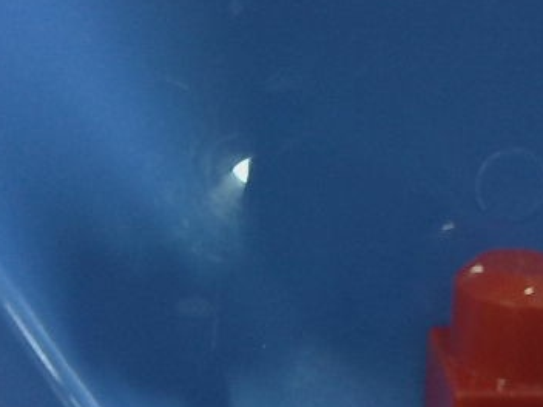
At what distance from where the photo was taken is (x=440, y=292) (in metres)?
0.157

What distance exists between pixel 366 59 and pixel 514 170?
0.040m

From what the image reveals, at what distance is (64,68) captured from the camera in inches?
5.87

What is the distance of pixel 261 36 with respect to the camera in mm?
146

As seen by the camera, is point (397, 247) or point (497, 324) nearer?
point (497, 324)

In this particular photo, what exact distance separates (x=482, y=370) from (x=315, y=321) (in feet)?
0.129

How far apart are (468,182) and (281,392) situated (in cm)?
6.3

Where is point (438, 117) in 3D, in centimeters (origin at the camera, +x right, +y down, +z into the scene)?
(3.5, -1.8, 14.8)

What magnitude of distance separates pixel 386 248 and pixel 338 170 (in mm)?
20

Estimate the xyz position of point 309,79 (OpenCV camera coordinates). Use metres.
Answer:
(0.008, -0.026, 0.147)

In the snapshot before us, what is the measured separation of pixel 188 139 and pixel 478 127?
61mm

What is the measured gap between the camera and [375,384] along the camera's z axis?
16.2 centimetres

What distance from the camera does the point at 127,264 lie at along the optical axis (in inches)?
6.22

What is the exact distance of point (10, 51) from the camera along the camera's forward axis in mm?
149

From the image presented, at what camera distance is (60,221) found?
0.156 metres

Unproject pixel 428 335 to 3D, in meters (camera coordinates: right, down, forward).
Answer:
(0.035, 0.030, 0.158)

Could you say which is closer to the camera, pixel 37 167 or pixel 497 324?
pixel 497 324

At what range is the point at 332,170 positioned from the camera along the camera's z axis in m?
0.151

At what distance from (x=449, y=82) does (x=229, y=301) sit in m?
0.067

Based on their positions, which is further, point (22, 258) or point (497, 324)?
point (22, 258)

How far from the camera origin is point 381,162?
0.151 m
